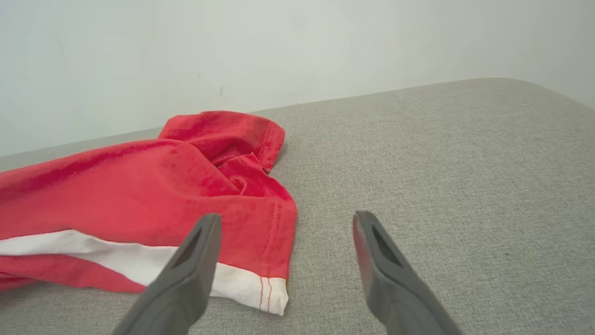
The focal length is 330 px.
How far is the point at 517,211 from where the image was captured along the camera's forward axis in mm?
236

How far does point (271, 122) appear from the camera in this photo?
13.39 inches

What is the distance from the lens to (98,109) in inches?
27.45

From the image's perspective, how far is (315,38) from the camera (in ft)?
2.115

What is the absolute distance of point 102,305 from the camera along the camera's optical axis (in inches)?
8.44

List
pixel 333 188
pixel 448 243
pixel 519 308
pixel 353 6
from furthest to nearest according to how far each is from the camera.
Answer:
pixel 353 6, pixel 333 188, pixel 448 243, pixel 519 308

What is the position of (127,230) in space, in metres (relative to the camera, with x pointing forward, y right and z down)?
(0.209, -0.110, 0.040)

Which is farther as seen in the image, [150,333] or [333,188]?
[333,188]

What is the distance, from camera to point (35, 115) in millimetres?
700

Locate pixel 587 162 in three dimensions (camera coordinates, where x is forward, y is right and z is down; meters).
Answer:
(0.276, 0.247, -0.005)

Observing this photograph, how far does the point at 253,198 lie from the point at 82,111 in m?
0.631

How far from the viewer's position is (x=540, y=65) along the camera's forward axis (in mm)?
661

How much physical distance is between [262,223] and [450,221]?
13.7 cm

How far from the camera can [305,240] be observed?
23.9cm

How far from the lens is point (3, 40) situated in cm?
63.9

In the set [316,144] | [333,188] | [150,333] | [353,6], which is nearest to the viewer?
[150,333]

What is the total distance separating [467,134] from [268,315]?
26.8 cm

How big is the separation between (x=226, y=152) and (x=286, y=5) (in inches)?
16.65

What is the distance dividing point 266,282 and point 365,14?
56.9cm

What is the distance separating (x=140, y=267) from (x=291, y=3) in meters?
0.545

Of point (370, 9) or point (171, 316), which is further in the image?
point (370, 9)

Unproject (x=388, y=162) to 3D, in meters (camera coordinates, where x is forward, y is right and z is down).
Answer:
(0.308, 0.084, -0.005)

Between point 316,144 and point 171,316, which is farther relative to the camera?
point 316,144
